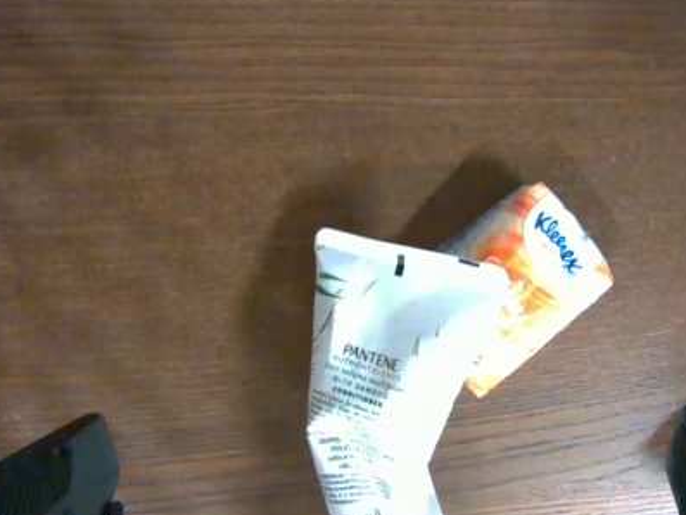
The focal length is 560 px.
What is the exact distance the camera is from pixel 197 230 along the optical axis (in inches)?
9.43

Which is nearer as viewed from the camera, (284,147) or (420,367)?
(420,367)

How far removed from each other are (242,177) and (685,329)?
20.8cm

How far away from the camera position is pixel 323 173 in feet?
0.787

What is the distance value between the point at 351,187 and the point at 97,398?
135 millimetres

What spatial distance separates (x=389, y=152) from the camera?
240mm

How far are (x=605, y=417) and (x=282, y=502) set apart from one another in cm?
14.6

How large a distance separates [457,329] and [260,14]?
0.510ft

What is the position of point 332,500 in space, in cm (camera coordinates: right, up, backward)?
(-0.3, -8.5, -19.8)

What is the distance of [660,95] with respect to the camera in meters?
0.241

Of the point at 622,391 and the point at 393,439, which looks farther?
the point at 622,391

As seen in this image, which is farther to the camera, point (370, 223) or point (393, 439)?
point (370, 223)

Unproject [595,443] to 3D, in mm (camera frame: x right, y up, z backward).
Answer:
(113, -83, -242)

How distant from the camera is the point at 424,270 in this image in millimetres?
199

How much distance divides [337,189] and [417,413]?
99mm

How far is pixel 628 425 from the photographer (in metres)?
0.242

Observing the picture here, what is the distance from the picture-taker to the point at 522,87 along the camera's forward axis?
0.240m

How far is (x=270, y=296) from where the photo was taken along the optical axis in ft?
0.788

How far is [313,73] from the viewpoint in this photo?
0.239 m

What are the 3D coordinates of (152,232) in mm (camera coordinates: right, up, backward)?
(-78, 10, -239)

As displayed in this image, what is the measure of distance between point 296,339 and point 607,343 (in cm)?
13.7
